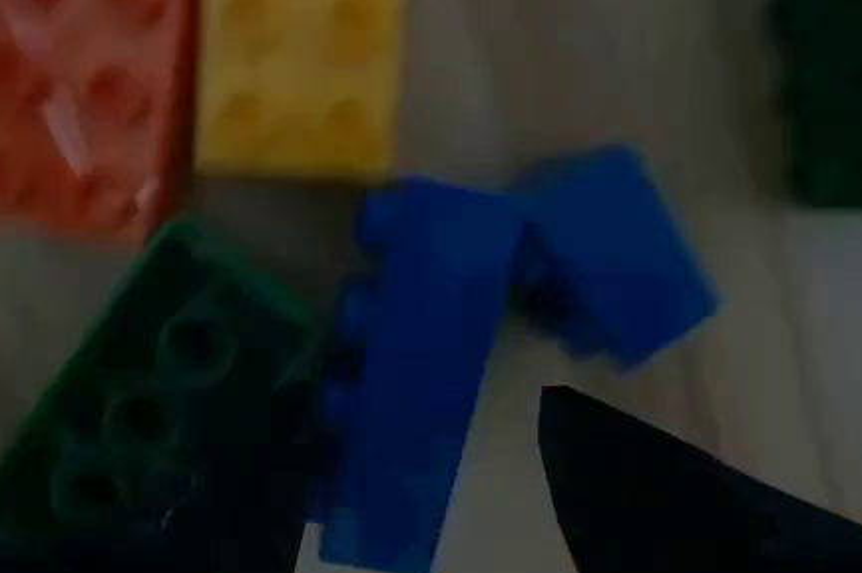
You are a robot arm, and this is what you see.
You point straight at the orange brick at (78, 84) after moving 0.058 m left and 0.051 m up.
Measured at the fingertips, my distance to the yellow brick at (297, 44) is 0.064 m.
Relative to where the jaws point in the wrist view, the blue brick at (417, 382) is 0.006 m up.
Only counting the approach direction, the orange brick at (78, 84) is forward of the fingertip plane by 0.012 m.
Measured at the fingertips, my distance to the green brick at (158, 400) is 0.047 m.
